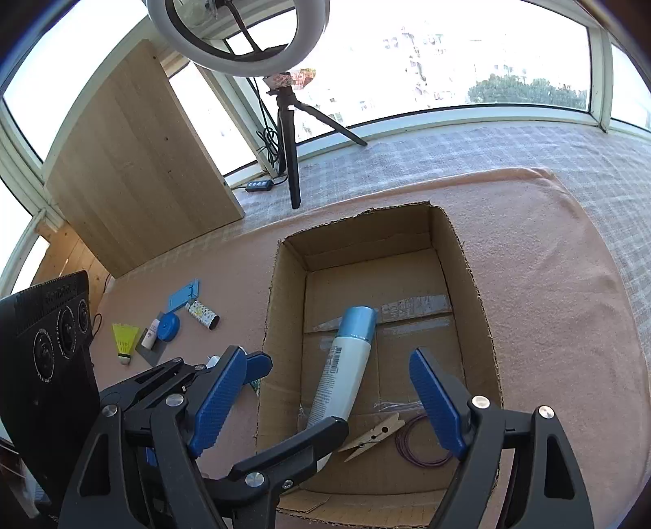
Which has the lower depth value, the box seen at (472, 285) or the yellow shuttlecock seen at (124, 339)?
The box.

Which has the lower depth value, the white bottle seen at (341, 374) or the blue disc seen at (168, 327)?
The white bottle.

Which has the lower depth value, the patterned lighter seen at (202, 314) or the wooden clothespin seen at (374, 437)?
The wooden clothespin.

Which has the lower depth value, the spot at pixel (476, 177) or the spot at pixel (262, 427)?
The spot at pixel (262, 427).

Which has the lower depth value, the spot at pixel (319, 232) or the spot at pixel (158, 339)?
The spot at pixel (319, 232).

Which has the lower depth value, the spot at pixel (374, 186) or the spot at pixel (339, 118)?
The spot at pixel (374, 186).

